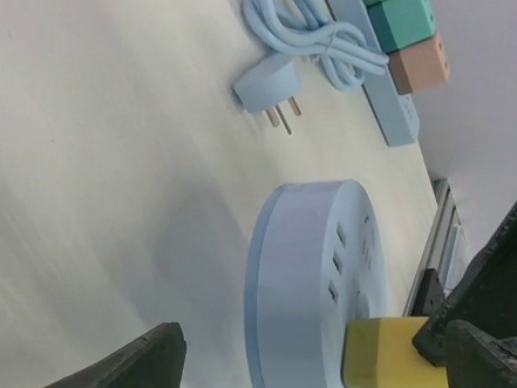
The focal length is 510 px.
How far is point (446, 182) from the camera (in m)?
0.72
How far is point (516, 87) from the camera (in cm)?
62.3
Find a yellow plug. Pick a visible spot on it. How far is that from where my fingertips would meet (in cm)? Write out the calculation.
Where the fingertips would meet: pixel (313, 330), depth ≈ 14.9 cm
Yellow plug: pixel (396, 382), depth ≈ 17.3 cm
Forward = object depth - fingertip depth = 17.3 - 14.9 = 2.4 cm
Right of the fingertips ≈ 2.8 cm
Down from the fingertips ≈ 2.1 cm
Distance = √(forward² + right² + down²) = √(2.4² + 2.8² + 2.1²) = 4.2 cm
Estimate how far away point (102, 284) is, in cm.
18.6
